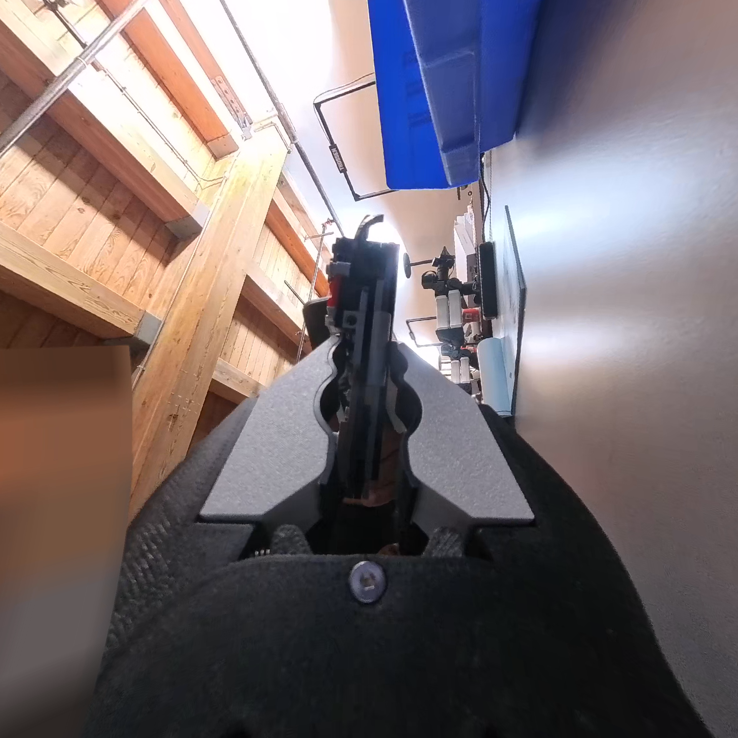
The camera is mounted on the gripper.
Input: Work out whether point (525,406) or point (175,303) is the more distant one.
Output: point (175,303)
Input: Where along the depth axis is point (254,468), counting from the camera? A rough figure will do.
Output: 3 inches
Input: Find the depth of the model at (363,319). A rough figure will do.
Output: 5 inches
